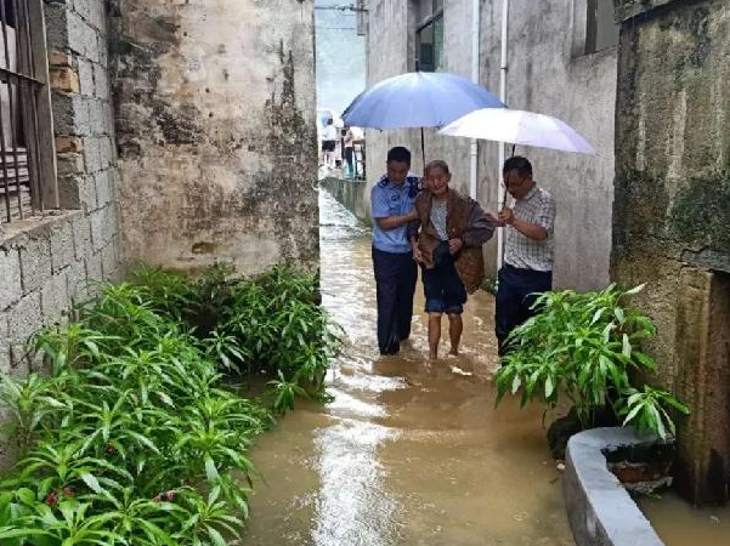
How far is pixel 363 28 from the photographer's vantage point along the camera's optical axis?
1552 cm

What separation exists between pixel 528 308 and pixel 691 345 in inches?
67.3

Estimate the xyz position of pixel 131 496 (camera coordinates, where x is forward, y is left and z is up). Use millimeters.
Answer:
(2685, 868, -835)

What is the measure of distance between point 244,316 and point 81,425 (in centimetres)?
265

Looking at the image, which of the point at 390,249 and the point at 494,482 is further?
the point at 390,249

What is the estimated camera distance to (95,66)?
482 centimetres

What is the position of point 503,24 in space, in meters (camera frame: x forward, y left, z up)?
(7.68, -1.54, 2.77)

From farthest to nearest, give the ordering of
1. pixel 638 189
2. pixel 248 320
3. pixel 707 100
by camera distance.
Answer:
pixel 248 320 > pixel 638 189 > pixel 707 100

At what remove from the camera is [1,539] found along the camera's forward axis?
215 cm

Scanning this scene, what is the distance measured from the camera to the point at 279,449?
14.2 feet

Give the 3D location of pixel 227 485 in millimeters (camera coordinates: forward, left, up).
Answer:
(2760, 528, -823)

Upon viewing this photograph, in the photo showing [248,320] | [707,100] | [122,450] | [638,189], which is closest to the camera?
[122,450]

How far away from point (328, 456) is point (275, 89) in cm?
293

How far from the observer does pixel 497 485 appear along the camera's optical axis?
381 centimetres

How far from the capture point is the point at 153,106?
539 cm

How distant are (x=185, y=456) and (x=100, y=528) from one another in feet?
2.01

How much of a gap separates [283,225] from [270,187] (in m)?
0.33

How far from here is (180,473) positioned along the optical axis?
9.49ft

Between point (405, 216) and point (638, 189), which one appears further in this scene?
point (405, 216)

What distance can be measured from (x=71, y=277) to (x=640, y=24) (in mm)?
3353

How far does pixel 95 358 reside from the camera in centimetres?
351

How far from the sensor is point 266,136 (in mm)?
5632

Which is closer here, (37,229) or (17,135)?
(37,229)
